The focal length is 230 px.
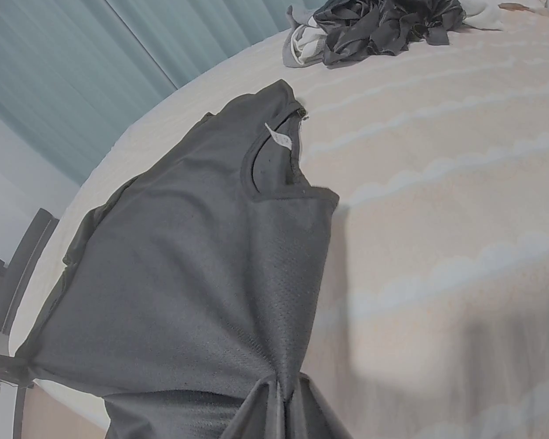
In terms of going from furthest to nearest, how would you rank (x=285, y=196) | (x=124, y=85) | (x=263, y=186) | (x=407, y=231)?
1. (x=124, y=85)
2. (x=263, y=186)
3. (x=285, y=196)
4. (x=407, y=231)

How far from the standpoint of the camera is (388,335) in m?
0.098

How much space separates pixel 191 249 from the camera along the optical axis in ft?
0.622

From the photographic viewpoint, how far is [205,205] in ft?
0.734

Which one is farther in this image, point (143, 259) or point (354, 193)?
point (143, 259)

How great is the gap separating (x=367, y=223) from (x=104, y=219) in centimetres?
47.7

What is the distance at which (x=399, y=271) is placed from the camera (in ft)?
0.381

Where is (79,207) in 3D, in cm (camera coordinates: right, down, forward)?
(-72.2, -7.3, 69.9)

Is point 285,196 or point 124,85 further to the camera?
point 124,85

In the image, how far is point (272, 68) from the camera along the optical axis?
0.499 metres

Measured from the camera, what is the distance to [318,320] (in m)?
0.120

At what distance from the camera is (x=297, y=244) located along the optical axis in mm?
126

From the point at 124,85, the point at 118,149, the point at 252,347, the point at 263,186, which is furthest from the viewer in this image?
the point at 124,85

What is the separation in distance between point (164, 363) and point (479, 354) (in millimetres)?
189

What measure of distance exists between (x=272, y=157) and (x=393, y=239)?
128mm

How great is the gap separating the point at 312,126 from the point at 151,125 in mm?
804

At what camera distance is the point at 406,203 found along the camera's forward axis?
0.141 m

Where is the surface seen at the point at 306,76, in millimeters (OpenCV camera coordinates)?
(54, -250, 368)

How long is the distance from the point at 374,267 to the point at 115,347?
224 mm

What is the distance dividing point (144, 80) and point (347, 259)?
192.3cm

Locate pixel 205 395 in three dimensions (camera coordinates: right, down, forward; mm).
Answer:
(-41, 100, 104)

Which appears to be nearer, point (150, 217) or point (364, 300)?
point (364, 300)

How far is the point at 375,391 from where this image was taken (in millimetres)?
84
